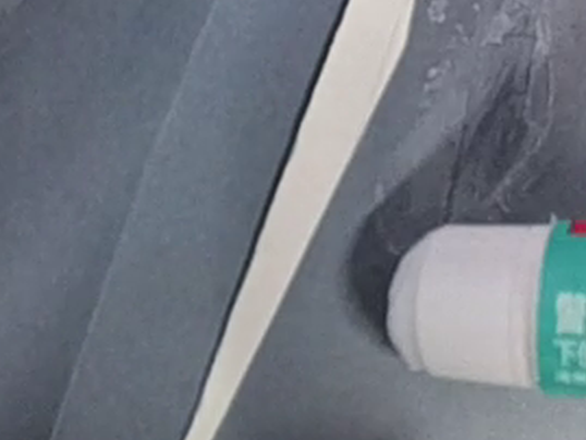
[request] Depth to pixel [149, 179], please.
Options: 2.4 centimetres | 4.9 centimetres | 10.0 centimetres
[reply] 10.0 centimetres
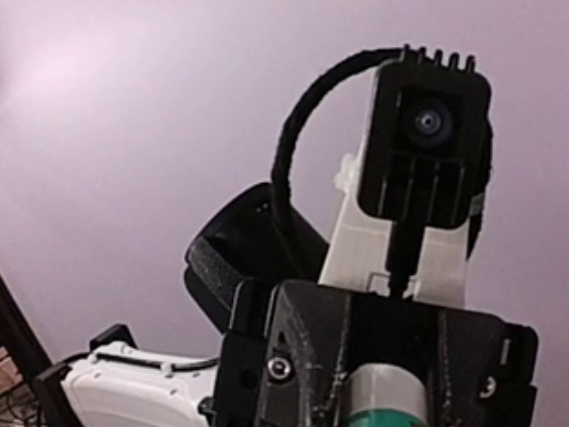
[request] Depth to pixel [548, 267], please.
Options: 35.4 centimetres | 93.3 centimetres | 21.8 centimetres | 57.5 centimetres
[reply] 57.5 centimetres
